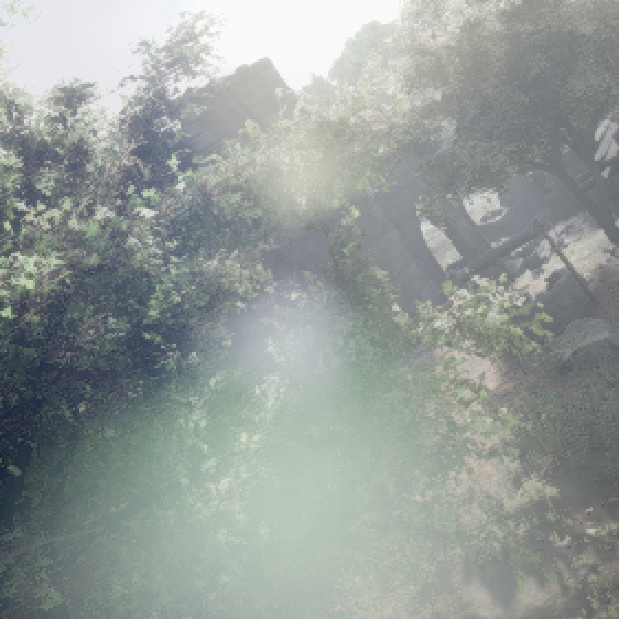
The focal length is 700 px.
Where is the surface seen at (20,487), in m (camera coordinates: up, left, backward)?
(-1.06, 1.75, -4.37)

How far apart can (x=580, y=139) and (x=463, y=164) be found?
3.59 meters

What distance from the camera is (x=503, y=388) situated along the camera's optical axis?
499 inches

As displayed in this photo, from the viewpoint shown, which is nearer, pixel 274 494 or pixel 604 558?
pixel 274 494

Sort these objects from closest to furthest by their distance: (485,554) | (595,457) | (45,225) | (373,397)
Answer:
1. (373,397)
2. (45,225)
3. (485,554)
4. (595,457)

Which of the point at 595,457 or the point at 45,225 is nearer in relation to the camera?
the point at 45,225

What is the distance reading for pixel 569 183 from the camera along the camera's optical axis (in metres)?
16.8

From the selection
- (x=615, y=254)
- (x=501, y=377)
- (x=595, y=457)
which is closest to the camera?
(x=595, y=457)

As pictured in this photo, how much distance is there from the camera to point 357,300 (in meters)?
4.53

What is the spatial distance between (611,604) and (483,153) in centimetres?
1031

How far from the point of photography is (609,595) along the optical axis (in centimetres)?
744

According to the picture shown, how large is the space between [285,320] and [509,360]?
1077 cm

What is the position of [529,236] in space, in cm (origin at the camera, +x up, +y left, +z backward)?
(155, -447, -1429)

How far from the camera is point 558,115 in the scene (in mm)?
15646

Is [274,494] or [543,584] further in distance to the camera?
[543,584]

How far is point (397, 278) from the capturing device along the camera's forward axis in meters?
21.6

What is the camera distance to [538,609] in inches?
303

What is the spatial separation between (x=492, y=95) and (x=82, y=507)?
1256 centimetres

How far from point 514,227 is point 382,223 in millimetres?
12141

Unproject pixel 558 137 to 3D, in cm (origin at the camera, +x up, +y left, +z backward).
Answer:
(433, -615, -1718)

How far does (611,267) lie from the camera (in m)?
15.4

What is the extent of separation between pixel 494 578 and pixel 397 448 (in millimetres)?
5457

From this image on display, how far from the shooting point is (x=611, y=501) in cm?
840
